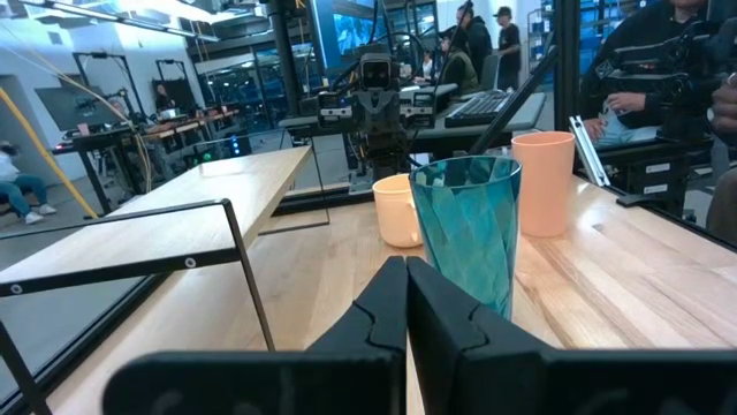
Question: Where would the taller orange cup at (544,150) land, bottom or top, once the image is given a quarter-turn counterclockwise?
(1) bottom
(2) top
Answer: (2)

Question: Turned upside down by a half turn, would the image show the taller orange cup in its left half?
(1) no
(2) yes
Answer: (2)

Question: Is the gripper's left side, from the camera's view, the side facing the tall teal tumbler?
(1) yes
(2) no
Answer: (2)

Question: Once the picture is rotated 180 degrees, which would have the larger top-origin y pixel value, the tall teal tumbler or the taller orange cup?
(1) the tall teal tumbler
(2) the taller orange cup
Answer: (2)

Question: If you set aside whichever of the taller orange cup and the tall teal tumbler is farther from the camera, is the taller orange cup what remains?
(1) yes
(2) no
Answer: (2)

Question: Should someone who says the tall teal tumbler appears left of the gripper in the wrist camera view be corrected?
(1) yes
(2) no
Answer: (1)

